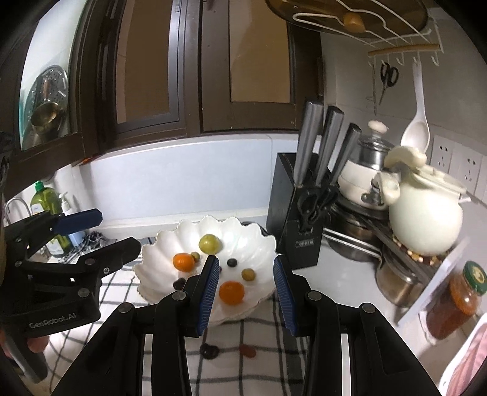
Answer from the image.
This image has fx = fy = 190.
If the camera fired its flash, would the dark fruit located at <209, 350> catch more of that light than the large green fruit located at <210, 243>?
yes
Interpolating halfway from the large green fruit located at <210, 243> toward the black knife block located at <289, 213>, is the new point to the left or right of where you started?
right
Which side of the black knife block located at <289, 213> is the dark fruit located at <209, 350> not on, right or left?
right
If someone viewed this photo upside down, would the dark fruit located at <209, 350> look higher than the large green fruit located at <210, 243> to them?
yes
